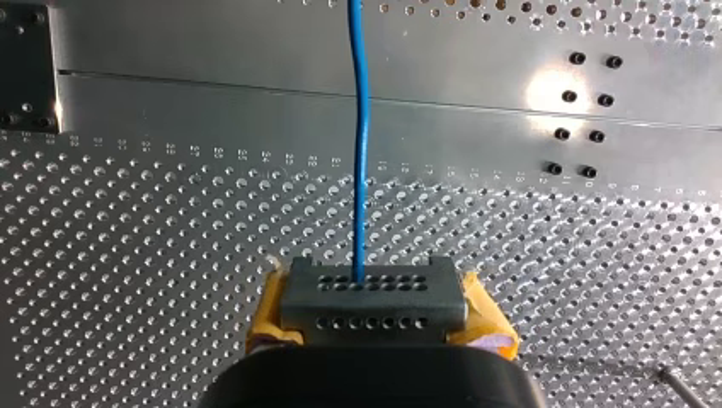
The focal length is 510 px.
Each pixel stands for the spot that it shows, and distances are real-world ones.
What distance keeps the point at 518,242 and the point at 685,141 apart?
160 mm

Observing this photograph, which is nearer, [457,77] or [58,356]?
[457,77]

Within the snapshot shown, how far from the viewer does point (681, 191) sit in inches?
17.63

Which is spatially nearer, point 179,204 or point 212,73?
point 212,73

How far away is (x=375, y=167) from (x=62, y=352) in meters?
0.35

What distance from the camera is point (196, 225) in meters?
0.46

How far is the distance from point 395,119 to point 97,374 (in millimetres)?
377

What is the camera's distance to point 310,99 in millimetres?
422

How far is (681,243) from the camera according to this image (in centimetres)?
46.3

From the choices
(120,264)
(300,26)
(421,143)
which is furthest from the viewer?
(120,264)

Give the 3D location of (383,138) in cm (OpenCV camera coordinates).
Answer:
(1.7, -6.8, 43.2)

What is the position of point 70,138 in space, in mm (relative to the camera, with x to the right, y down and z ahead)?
(-245, -67, 432)

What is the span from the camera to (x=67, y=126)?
429mm

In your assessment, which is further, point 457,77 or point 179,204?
point 179,204

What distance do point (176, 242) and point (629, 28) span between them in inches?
16.47

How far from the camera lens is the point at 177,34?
1.335ft

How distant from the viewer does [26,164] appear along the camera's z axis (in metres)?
0.44

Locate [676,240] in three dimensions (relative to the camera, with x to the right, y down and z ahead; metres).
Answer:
(0.281, 0.020, 0.462)

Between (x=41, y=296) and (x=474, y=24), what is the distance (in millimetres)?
453

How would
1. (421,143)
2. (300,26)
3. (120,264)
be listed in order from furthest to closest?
(120,264)
(421,143)
(300,26)

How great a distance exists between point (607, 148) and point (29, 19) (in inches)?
18.77

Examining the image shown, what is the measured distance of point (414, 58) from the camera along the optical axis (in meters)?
0.41

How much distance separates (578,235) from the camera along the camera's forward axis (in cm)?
46.0
